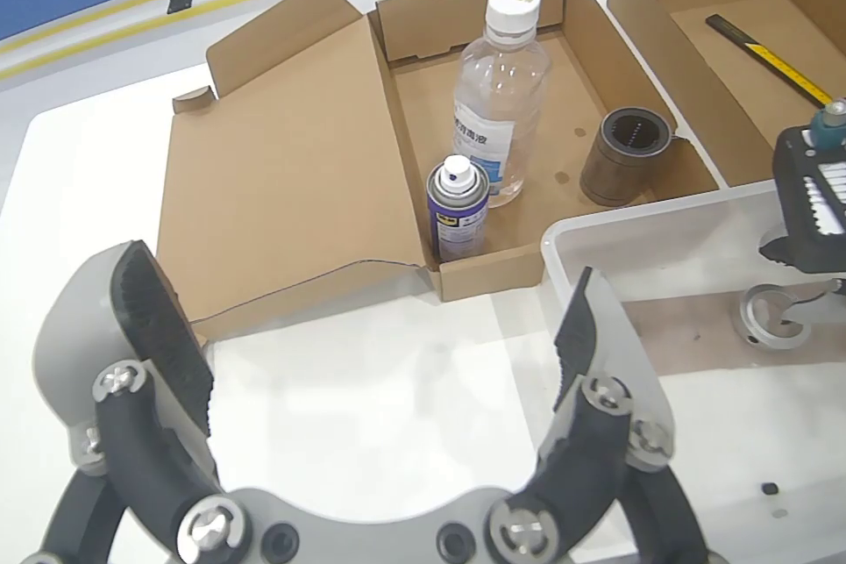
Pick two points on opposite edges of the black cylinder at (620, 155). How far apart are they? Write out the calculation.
True span ≈ 4.9 cm
Edges: (592, 142), (652, 171)
Span in the image = √((652 - 592)² + (171 - 142)²) = 67 px
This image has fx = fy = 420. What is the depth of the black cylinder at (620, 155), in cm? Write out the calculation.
Depth = focal length · true span / span in the image = 420 · 4.9 / 67 = 30.7 cm
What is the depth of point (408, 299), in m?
0.363
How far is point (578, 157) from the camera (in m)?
0.393
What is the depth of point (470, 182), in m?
0.283
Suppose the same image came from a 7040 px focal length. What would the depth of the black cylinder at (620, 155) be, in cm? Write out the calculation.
Depth = focal length · true span / span in the image = 7040 · 4.9 / 67 = 514.9 cm
